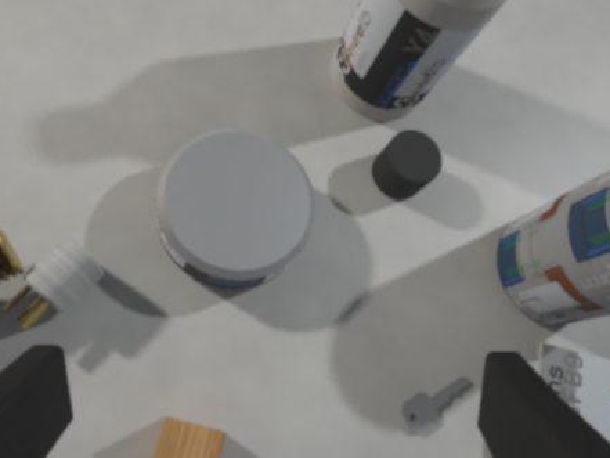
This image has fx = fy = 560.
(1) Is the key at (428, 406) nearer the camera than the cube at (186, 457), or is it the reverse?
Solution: the cube
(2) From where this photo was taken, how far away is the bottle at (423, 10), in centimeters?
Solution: 27.2 centimeters
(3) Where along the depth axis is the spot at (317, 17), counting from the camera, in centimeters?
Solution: 38.0 centimeters
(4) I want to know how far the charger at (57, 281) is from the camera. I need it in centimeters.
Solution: 25.8 centimeters
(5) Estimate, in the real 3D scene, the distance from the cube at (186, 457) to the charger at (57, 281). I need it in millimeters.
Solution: 102 millimeters
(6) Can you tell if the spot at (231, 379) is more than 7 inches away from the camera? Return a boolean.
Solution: true
